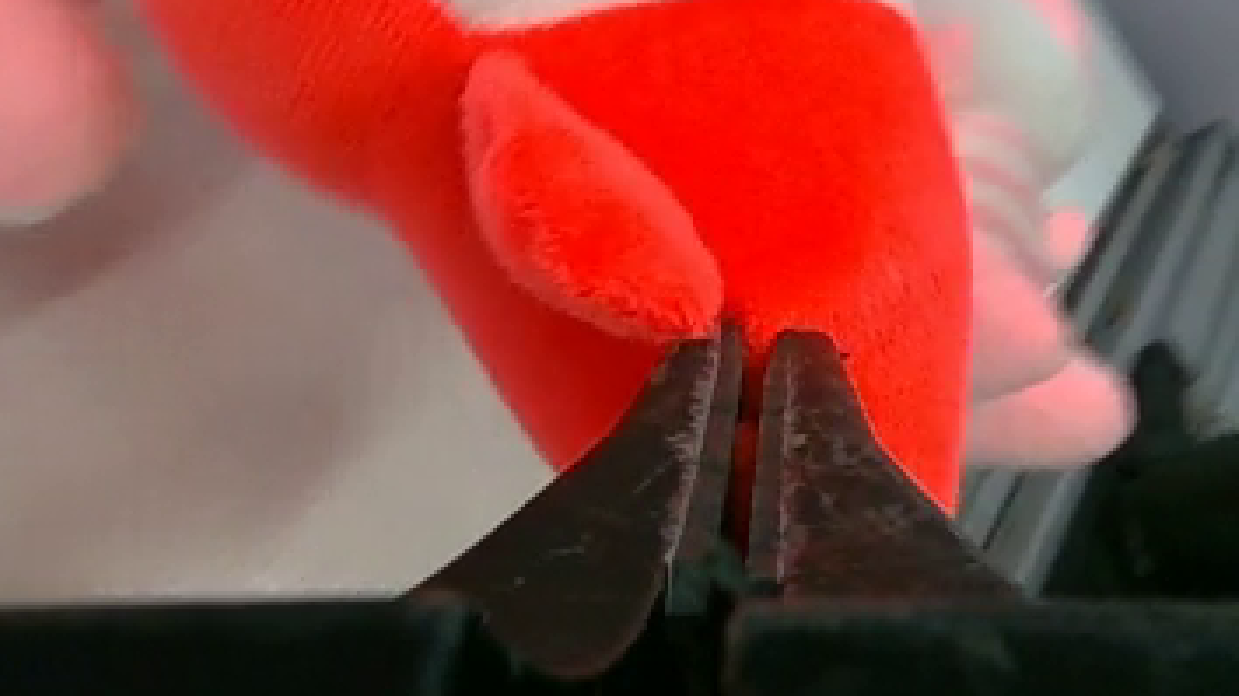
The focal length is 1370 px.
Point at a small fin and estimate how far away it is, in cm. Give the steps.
Pixel: (575, 218)
Endpoints: (520, 285), (631, 154)
Size in pixels = √((631 − 520)² + (285 − 154)²) = 172 px
Physical size ≈ 1.8 cm
Distance from the camera = focal length × physical size ÷ size in pixels = 1370 × 1.8 ÷ 172 = 14.3 cm
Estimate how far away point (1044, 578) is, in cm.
44.2
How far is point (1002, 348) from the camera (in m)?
0.342
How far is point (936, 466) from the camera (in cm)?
15.2
